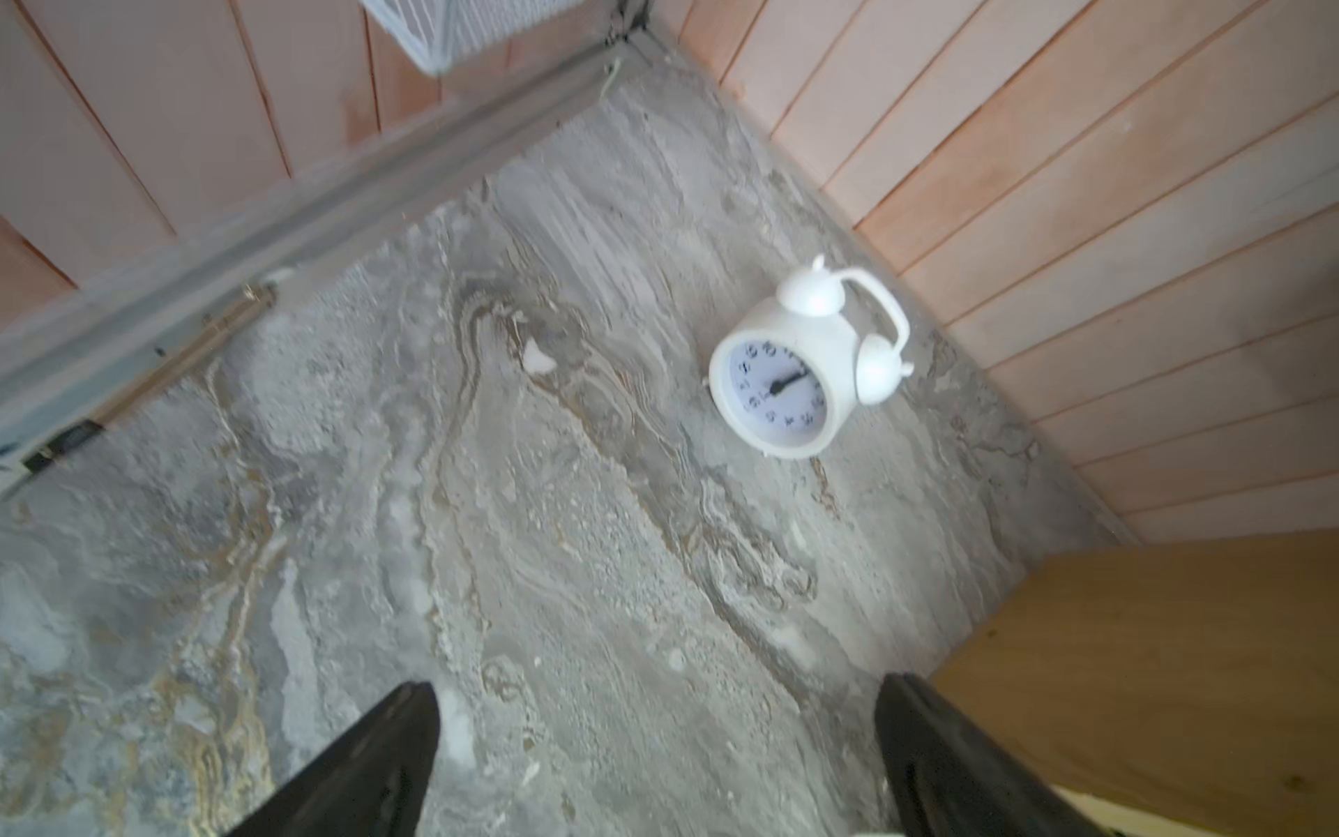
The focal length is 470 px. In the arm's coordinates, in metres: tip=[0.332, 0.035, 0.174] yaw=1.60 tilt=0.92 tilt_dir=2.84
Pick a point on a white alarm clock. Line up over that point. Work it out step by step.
White alarm clock: pixel (792, 373)
Where the gripper would land: (533, 655)
Gap right in the picture ≈ 0.123 m
Gap up in the picture ≈ 0.138 m
Picture right, in the arm's axes = (cos(yaw), sin(yaw)) = (cos(1.60), sin(1.60)) = (-0.029, 1.000)
Picture up, in the arm's axes = (-sin(yaw), cos(yaw)) = (-1.000, -0.029)
Move = gap right × picture right + gap up × picture up = 0.123 × (-0.029, 1.000) + 0.138 × (-1.000, -0.029) = (-0.142, 0.119) m
Target = tip + move = (0.332, 0.035) + (-0.142, 0.119) = (0.190, 0.154) m
Length of the move = √((-0.142)² + 0.119²) = 0.185 m
Already lined up (within 0.02 m)? 0.185 ≥ 0.02, so no
